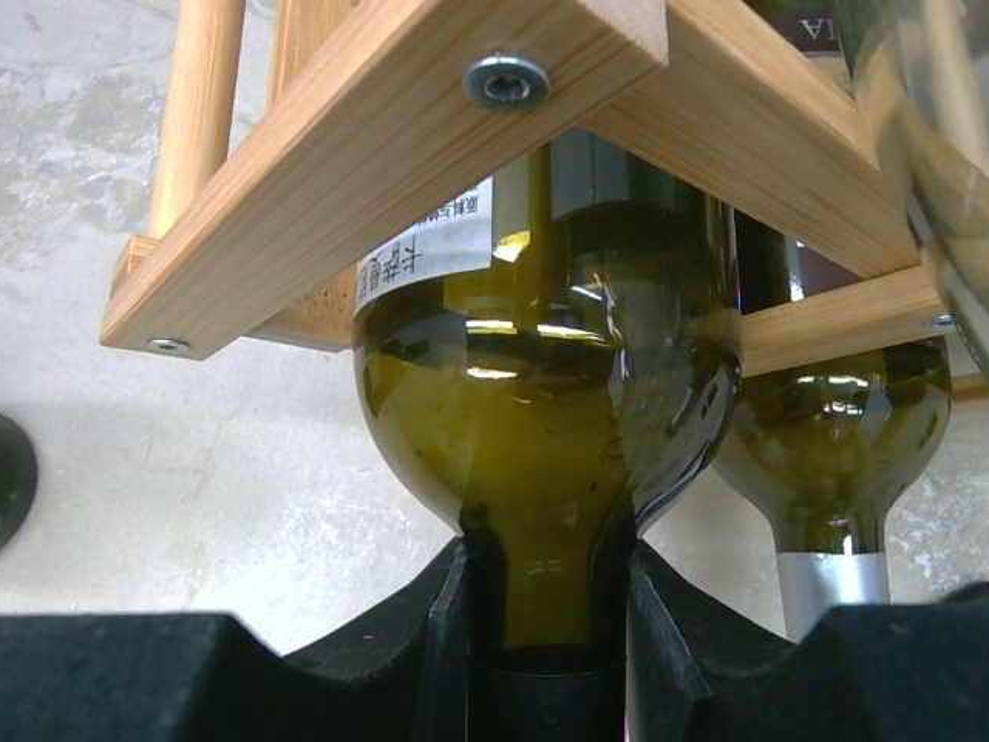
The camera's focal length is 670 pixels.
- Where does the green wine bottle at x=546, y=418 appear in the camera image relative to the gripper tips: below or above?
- The green wine bottle at x=546, y=418 appears above the gripper tips in the camera image.
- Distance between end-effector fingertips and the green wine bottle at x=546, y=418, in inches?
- Distance is 2.2 in.
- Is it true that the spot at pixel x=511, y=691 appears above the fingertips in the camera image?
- No.
